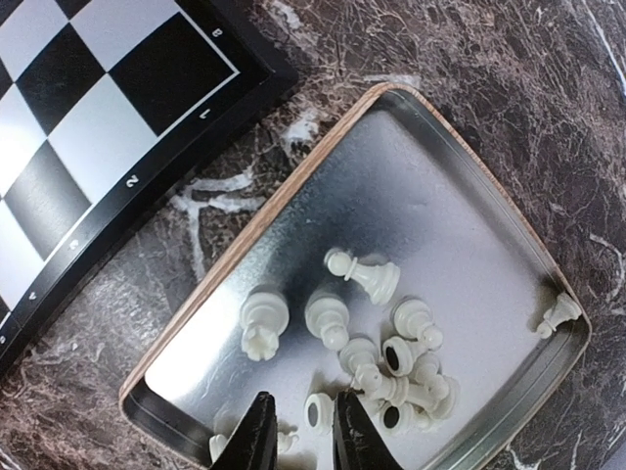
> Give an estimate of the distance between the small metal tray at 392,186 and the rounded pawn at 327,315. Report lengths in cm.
5 cm
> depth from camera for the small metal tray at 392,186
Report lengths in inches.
5 in
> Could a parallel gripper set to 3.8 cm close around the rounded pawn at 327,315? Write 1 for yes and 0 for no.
1
